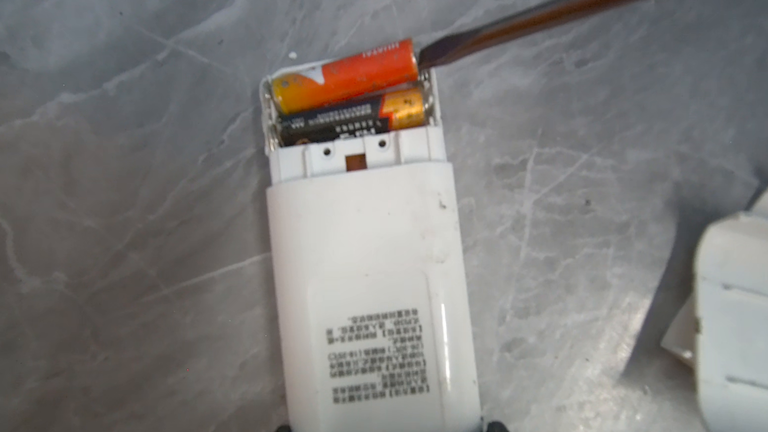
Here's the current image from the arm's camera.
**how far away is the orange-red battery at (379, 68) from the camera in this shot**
Its depth is about 9.5 centimeters.

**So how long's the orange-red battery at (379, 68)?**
I make the orange-red battery at (379, 68) about 4.3 centimeters.

